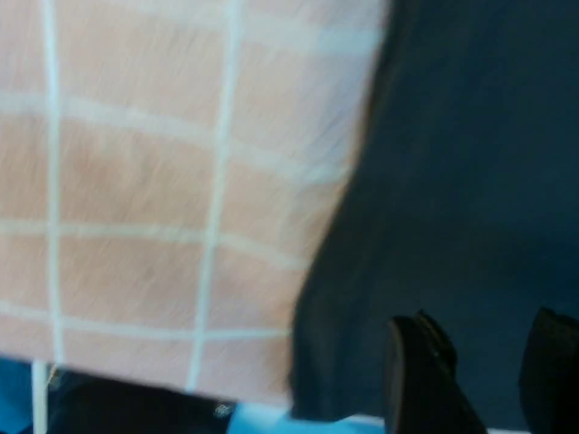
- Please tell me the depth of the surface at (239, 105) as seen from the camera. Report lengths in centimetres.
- Roughly 15.5 cm from the viewpoint.
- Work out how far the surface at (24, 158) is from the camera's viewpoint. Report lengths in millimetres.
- 162 mm from the camera.
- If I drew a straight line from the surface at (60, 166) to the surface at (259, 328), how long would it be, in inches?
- Somewhere around 3.5 in.
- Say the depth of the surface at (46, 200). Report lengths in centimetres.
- 17.1 cm or so.
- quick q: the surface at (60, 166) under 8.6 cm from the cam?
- No.
